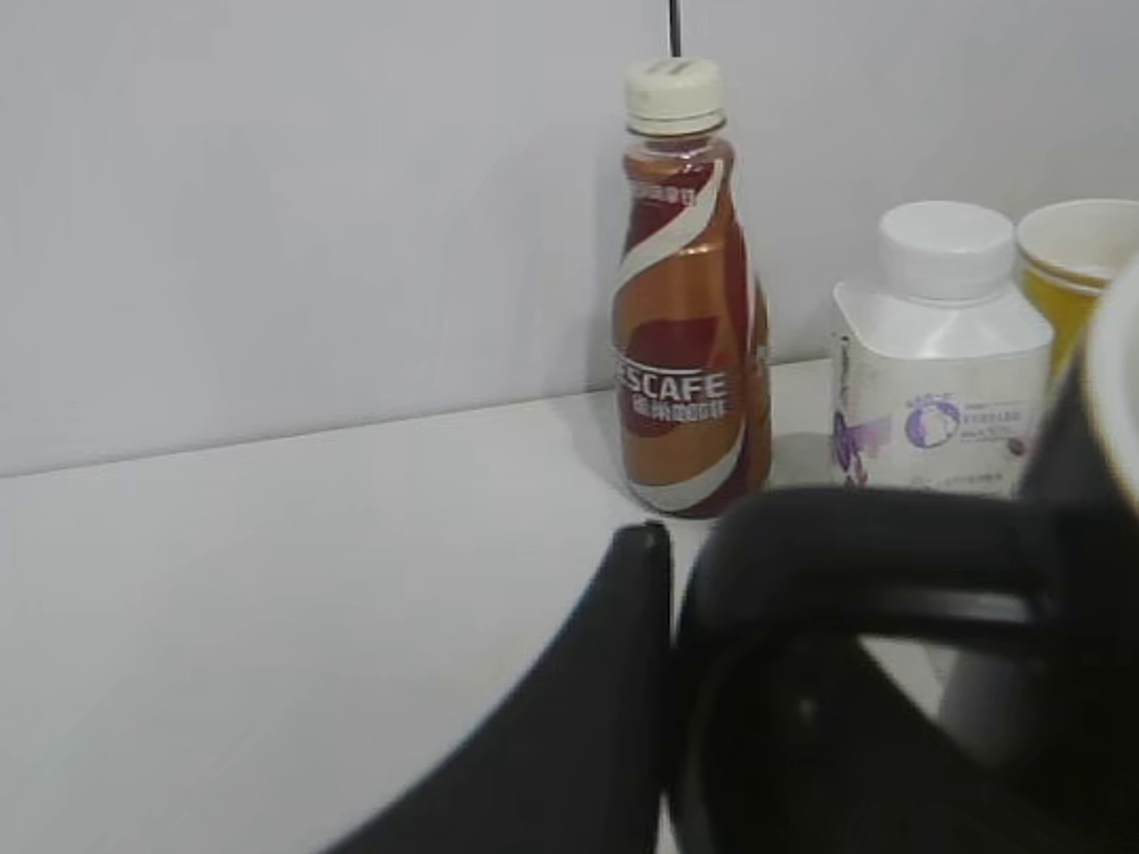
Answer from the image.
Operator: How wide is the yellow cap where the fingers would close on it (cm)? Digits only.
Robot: 3.0
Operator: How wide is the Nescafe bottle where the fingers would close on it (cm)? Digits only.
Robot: 4.7
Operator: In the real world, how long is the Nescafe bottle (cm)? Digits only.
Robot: 15.9
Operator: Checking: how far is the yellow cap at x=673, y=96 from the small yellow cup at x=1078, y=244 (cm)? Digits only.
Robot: 17.5
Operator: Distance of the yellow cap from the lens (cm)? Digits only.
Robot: 32.0
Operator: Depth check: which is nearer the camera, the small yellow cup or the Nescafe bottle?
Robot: Nescafe bottle
